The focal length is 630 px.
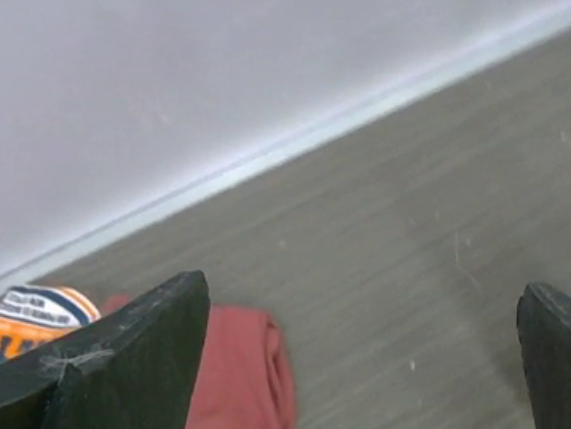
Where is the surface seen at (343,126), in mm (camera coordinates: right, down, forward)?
(54, -80, 571)

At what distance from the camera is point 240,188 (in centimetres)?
55.3

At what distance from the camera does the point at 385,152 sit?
54.9 centimetres

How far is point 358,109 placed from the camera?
0.58 m

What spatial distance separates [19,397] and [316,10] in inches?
17.04

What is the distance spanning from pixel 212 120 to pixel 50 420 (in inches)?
17.84

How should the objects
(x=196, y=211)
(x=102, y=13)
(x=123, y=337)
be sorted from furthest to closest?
1. (x=196, y=211)
2. (x=102, y=13)
3. (x=123, y=337)

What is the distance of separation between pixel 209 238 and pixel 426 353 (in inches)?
7.95

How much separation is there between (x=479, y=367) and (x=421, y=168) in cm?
17.8

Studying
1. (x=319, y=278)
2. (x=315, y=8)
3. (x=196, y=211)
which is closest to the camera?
(x=315, y=8)

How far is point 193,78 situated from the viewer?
47.6 cm

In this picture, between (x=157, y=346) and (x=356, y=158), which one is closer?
(x=157, y=346)

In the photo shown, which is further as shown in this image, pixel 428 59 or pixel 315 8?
pixel 428 59

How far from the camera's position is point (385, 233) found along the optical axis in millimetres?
514

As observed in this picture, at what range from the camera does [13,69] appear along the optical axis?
1.333ft

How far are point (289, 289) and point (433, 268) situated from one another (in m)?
0.12

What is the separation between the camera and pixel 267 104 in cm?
53.4

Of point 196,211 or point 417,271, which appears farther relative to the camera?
point 196,211

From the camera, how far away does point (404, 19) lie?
520mm

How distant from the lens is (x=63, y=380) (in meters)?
0.09

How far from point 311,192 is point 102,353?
448 mm

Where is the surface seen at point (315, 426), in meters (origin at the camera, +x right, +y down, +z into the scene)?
(0.022, 0.154, 0.453)

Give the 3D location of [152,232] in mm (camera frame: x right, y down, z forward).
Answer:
(-110, 15, 546)
